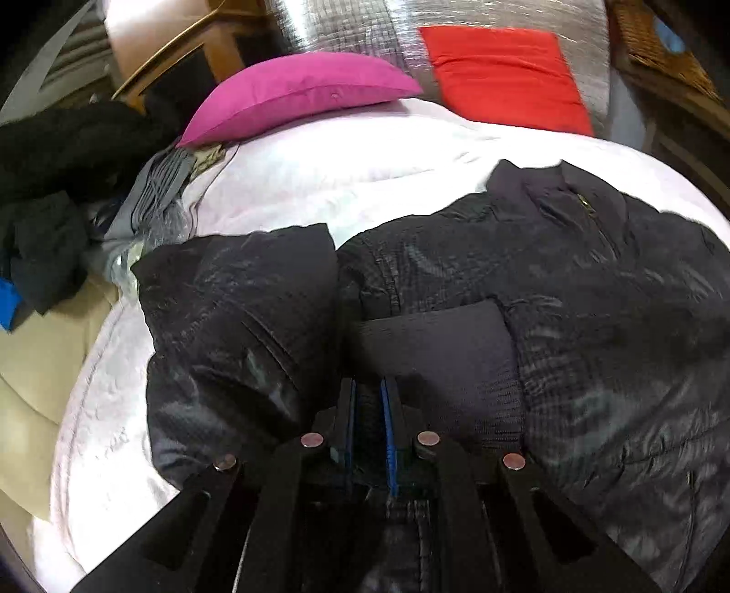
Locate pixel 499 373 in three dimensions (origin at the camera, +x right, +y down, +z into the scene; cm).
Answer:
(6.6, 3.0, 12.5)

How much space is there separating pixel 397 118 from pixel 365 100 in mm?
55

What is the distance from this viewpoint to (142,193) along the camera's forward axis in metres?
0.306

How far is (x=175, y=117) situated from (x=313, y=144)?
1.259 feet

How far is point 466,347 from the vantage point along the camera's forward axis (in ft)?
0.445

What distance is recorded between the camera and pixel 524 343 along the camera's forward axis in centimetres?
13.2

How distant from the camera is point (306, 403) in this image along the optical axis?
0.385 feet

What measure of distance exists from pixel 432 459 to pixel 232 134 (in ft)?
1.629

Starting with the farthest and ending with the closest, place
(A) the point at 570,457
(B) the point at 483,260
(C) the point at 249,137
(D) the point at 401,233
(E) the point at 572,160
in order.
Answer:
(C) the point at 249,137
(E) the point at 572,160
(D) the point at 401,233
(B) the point at 483,260
(A) the point at 570,457

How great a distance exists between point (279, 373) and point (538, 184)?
0.853ft

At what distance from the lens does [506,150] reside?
31.8cm

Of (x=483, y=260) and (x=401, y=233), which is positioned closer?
(x=483, y=260)

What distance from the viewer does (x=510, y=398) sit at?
0.118 metres

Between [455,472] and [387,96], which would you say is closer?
[455,472]

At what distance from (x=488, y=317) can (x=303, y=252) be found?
11.9 cm

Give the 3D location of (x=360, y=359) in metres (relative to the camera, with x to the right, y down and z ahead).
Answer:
(-0.002, 0.024, 0.144)

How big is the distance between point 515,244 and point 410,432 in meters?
0.152

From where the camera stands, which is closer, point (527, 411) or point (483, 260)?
point (527, 411)

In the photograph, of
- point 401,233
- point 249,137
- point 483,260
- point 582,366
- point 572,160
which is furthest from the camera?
point 249,137

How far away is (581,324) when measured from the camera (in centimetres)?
12.7

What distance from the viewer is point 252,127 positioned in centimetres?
35.1

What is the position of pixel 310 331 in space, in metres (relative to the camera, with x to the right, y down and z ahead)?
(-0.027, 0.009, 0.137)

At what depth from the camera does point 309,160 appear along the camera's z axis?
1.176 ft
